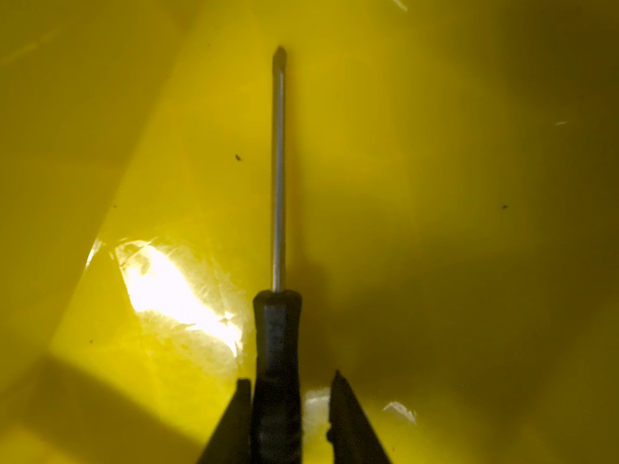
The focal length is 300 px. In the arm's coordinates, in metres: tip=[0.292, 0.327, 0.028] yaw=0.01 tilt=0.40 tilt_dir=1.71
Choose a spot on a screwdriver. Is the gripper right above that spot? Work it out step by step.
Screwdriver: at (277, 408)
Where the gripper would land: (301, 400)
Error right in the image ≈ -0.006 m
Error up in the image ≈ 0.005 m, after correcting for the viewing angle (in raw pixels, the point is below the landing spot)
Image right, in the arm's axes = (cos(yaw), sin(yaw)) = (cos(0.01), sin(0.01)) = (1.000, 0.010)
Image up, in the arm's axes = (-sin(yaw), cos(yaw)) = (-0.010, 1.000)
Move = error right × image right + error up × image up = -0.006 × (1.000, 0.010) + 0.005 × (-0.010, 1.000) = (-0.006, 0.005) m
New position = tip + move = (0.292, 0.327) + (-0.006, 0.005) = (0.286, 0.332) m
Length of the move = √((-0.006)² + 0.005²) = 0.008 m
Lined up (within 0.02 m)? 0.008 < 0.02, so yes
